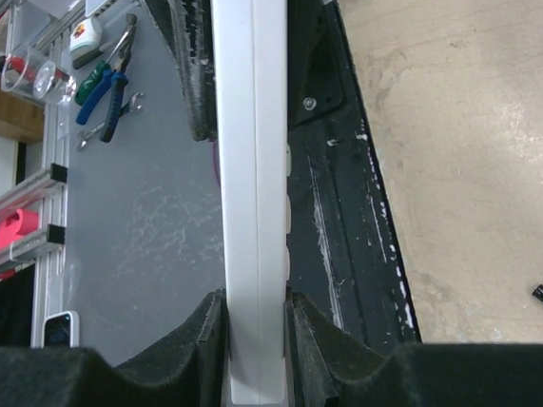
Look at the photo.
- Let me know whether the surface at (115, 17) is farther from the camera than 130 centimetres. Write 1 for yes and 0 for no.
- 0
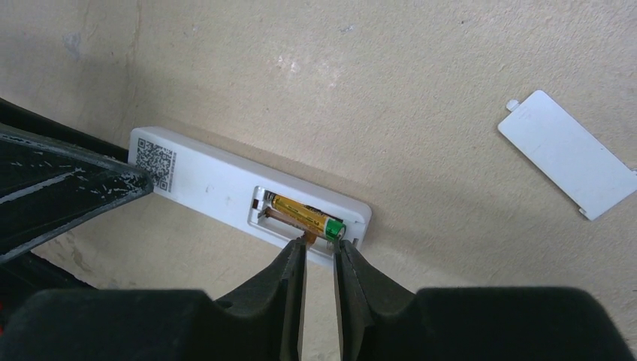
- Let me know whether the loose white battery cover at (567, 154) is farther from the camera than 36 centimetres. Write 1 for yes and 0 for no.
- 0
